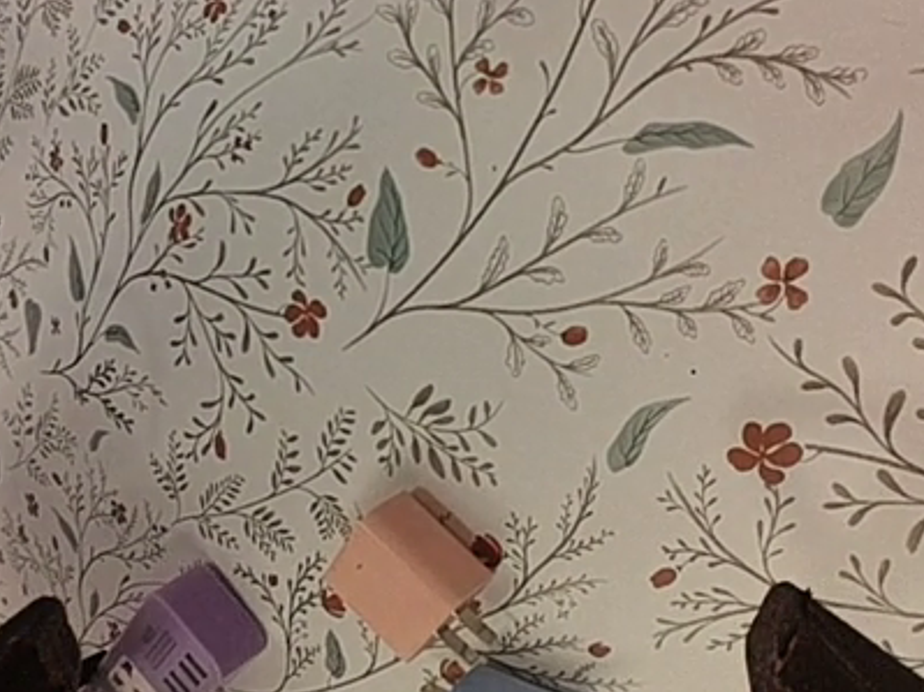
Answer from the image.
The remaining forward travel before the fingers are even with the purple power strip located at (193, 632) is 13.9 centimeters.
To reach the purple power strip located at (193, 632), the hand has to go left.
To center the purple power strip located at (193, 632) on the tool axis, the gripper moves 8.9 centimeters left and 18.7 centimeters down.
